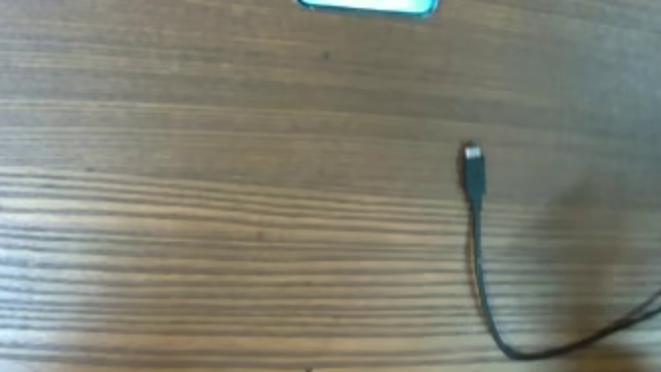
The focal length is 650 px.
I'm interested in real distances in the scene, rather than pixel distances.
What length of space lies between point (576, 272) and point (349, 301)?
5.92 inches

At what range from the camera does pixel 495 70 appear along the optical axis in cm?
33.7

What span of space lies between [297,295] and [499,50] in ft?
0.578

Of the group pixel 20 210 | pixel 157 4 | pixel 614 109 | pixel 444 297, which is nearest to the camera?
pixel 157 4

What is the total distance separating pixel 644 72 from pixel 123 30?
27.6cm

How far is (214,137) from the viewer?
32.8 cm

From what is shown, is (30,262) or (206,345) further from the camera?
(206,345)

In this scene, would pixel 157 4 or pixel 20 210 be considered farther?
pixel 20 210

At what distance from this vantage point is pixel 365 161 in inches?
13.58

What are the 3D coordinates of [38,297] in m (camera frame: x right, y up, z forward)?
(-0.145, -0.057, 0.346)

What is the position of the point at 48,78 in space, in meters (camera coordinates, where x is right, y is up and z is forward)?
(-0.123, 0.048, 0.306)

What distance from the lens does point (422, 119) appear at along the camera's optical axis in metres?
0.341

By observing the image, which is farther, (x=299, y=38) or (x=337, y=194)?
(x=337, y=194)

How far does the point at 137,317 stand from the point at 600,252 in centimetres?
28.0

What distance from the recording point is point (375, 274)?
37.3 centimetres

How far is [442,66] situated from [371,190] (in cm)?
7.7

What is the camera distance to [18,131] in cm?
31.3

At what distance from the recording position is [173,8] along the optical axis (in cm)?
30.2

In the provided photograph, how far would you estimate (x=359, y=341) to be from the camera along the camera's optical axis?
0.390 metres

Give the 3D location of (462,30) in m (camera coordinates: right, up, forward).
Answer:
(0.068, 0.080, 0.326)

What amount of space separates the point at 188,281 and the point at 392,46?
0.539 feet

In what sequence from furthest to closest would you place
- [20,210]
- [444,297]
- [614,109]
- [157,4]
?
[444,297], [614,109], [20,210], [157,4]

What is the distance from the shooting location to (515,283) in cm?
39.4
